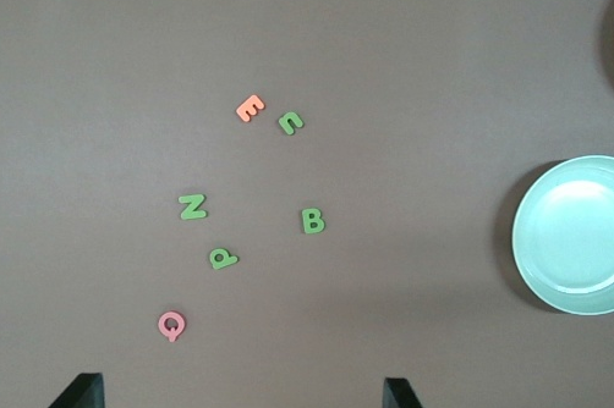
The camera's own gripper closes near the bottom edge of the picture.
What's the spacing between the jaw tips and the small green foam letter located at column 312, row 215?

444mm

